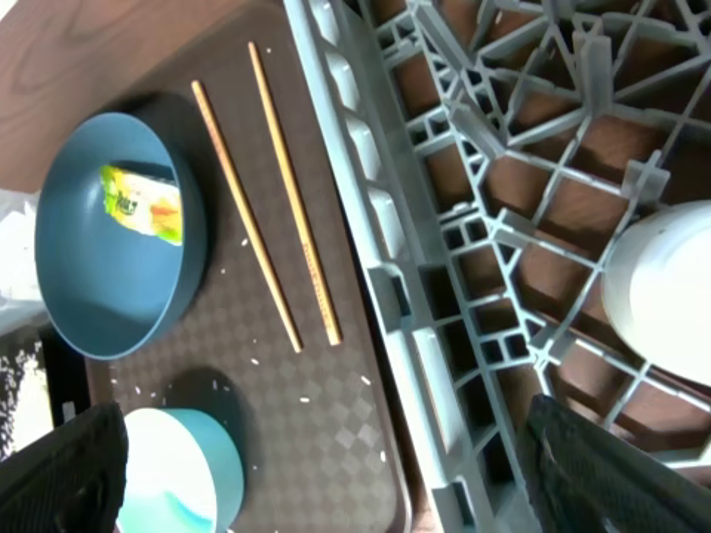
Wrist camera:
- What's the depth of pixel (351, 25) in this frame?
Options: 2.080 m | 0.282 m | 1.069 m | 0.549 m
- 0.282 m
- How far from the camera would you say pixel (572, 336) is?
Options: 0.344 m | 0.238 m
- 0.238 m
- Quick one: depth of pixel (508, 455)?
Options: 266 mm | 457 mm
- 266 mm
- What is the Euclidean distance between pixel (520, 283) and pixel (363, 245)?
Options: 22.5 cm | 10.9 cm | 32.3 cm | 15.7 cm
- 10.9 cm
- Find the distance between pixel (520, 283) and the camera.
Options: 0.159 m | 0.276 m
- 0.276 m
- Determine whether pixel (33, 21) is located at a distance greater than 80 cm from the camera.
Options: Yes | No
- No
